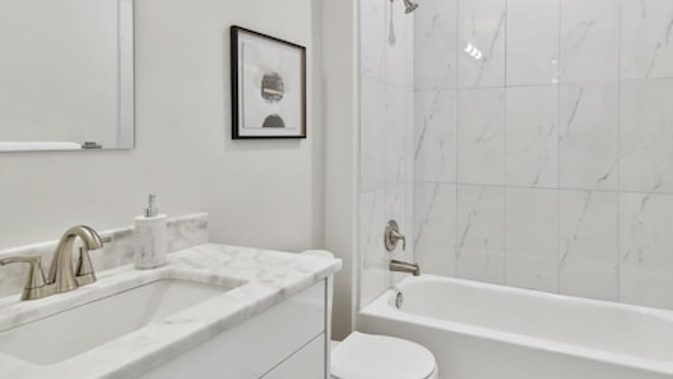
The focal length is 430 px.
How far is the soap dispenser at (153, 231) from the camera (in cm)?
114.3
